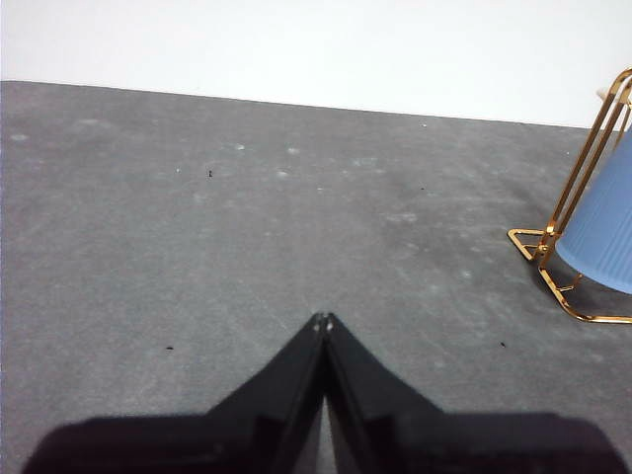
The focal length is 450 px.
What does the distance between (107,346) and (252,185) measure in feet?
0.765

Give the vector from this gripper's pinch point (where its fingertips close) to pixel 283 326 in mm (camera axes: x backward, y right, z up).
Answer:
(-163, -26, -32)

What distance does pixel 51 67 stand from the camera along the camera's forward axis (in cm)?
64.7

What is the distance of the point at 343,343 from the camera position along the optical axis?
108 mm

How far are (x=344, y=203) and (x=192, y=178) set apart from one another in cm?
15.6

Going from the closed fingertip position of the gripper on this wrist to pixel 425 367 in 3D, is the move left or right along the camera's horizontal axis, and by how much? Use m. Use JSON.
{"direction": "right", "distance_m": 0.064}

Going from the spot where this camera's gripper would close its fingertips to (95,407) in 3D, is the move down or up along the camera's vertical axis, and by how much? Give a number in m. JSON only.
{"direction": "down", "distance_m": 0.061}

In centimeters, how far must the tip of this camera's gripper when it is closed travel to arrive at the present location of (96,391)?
17.0

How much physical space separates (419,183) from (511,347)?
25.0 cm

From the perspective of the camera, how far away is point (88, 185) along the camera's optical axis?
1.375 feet

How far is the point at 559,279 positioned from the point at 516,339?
10.1 centimetres

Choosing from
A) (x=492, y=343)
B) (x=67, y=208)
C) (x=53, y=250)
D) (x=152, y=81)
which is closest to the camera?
(x=492, y=343)

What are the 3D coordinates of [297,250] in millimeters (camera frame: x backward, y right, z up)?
(-371, -21, -11)

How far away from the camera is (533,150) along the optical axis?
0.653m

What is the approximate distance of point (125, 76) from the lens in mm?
666

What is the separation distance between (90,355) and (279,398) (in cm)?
21.9

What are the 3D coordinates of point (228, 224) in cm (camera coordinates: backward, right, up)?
(-39.2, -8.3, 1.1)

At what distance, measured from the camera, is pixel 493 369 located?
0.940 ft

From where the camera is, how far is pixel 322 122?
64.8 cm

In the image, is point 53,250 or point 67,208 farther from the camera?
point 67,208

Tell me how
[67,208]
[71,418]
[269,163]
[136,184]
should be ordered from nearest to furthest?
[71,418]
[67,208]
[136,184]
[269,163]

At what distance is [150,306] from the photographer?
11.71 inches

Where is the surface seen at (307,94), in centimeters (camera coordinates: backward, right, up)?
(-71.2, -2.5, 22.8)

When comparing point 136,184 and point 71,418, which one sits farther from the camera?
point 136,184

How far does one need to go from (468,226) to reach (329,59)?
15.08 inches

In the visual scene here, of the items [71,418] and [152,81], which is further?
[152,81]

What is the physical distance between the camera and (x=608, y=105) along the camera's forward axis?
12.61 inches
